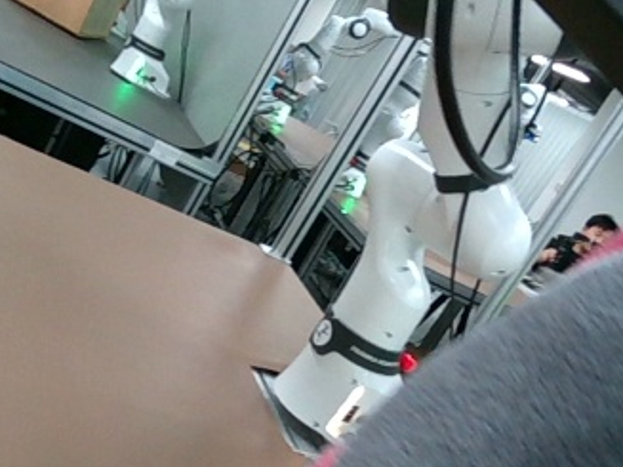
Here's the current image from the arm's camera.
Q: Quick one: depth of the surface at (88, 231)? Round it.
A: About 123 centimetres.
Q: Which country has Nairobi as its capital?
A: Kenya
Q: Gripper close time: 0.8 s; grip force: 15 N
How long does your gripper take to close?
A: My gripper takes 0.8 s to close.
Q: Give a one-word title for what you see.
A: Robotics
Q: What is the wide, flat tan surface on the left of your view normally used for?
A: Working or placing things on
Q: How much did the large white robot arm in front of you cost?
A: I can't tell its price.
